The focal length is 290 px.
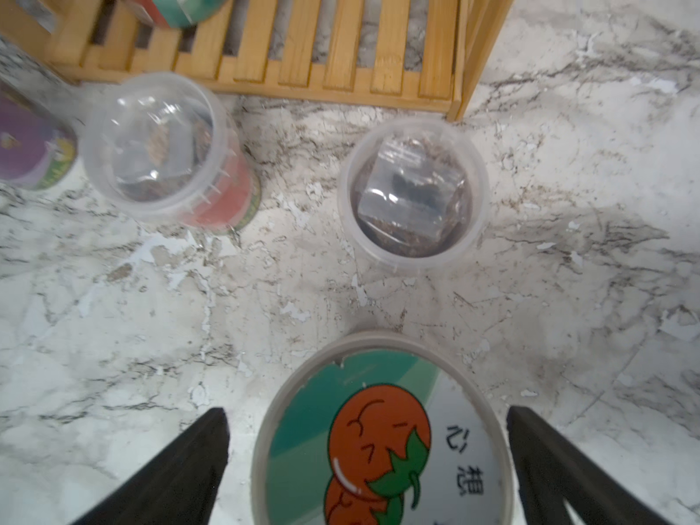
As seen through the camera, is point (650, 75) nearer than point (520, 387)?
No

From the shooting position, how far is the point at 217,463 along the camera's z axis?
3.69 inches

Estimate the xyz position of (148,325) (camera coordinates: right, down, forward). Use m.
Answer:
(-0.130, 0.038, 0.196)

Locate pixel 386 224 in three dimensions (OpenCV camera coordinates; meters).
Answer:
(0.017, -0.016, 0.135)

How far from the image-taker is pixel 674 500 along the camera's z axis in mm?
160

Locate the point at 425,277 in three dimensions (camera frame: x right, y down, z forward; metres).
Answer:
(0.049, 0.009, 0.189)

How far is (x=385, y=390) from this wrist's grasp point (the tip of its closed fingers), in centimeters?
1.3

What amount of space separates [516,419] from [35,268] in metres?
0.293

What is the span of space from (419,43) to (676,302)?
23.5 cm

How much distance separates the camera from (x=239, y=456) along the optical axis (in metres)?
0.179

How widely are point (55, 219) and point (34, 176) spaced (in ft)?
0.090

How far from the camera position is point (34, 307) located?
0.667ft

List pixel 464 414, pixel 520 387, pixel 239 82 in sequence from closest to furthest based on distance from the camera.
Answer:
pixel 464 414
pixel 520 387
pixel 239 82

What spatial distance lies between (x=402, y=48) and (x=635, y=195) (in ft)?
0.590

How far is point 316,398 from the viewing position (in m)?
0.098

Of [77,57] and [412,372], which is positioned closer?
[412,372]

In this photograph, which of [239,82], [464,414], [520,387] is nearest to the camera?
[464,414]

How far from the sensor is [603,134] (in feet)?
0.641

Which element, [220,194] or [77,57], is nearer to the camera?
[220,194]

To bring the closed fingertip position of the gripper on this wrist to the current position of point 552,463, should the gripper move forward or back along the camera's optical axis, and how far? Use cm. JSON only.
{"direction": "back", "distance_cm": 2.1}

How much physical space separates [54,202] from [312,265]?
0.624 ft

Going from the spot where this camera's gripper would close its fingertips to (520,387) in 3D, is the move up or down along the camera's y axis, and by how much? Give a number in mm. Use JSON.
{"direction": "down", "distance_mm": 21}

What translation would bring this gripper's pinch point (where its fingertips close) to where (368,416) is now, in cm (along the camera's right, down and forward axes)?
(0.2, -0.3, 0.1)

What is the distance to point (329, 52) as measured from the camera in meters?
0.195

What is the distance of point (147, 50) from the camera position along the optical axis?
0.687ft

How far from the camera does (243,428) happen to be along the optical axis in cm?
18.2

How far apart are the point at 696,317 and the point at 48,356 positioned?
0.411 m
